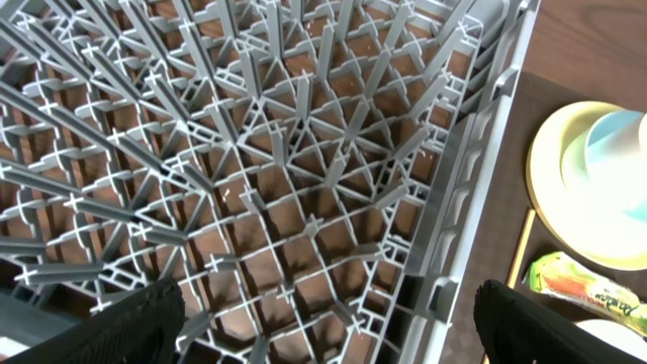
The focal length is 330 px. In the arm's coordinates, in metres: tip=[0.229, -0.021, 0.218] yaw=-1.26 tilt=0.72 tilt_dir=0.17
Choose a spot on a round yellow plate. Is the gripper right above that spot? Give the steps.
Round yellow plate: at (603, 234)
Going straight down, the gripper lands at: (295, 277)
Gap right in the image ≈ 0.331 m
Gap up in the image ≈ 0.045 m
Image right, in the arm's axes = (cos(yaw), sin(yaw)) = (cos(-1.26), sin(-1.26)) = (0.306, -0.952)
Image up, in the arm's axes = (-sin(yaw), cos(yaw)) = (0.952, 0.306)
Move = gap right × image right + gap up × image up = 0.331 × (0.306, -0.952) + 0.045 × (0.952, 0.306) = (0.144, -0.301) m
Target = tip + move = (0.229, -0.021) + (0.144, -0.301) = (0.373, -0.322) m
Length of the move = √(0.144² + (-0.301)²) = 0.334 m
Lined up (within 0.02 m)? 0.334 ≥ 0.02, so no
